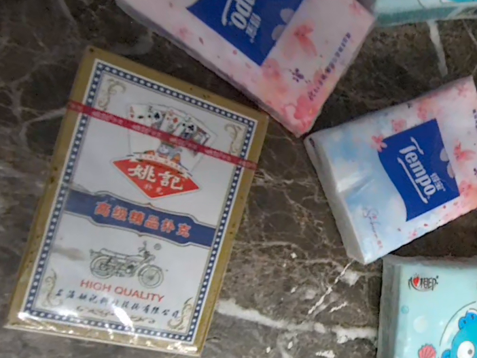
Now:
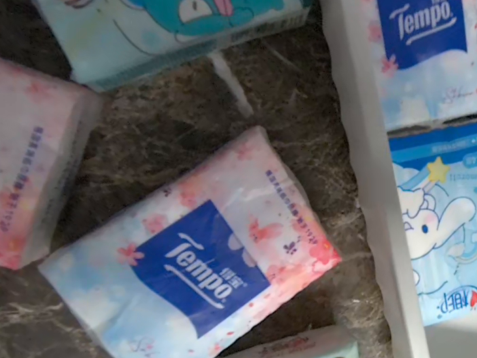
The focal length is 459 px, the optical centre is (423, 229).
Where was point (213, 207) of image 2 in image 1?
[436, 125]
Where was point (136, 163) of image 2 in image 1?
[366, 88]
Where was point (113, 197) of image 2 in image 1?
[345, 108]
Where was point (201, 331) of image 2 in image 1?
[409, 215]
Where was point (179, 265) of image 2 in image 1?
[406, 161]
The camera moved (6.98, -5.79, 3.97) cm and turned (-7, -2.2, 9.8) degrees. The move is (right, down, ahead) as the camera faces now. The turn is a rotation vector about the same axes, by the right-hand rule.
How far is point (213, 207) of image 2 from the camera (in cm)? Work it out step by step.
Match in image 1: (436, 125)
Lens distortion: small, but non-square pixels can throw off triangulation
Estimated depth ≈ 14.5 cm
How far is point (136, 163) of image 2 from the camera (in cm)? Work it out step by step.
Match in image 1: (366, 88)
Lens distortion: small, but non-square pixels can throw off triangulation
Estimated depth ≈ 15.9 cm
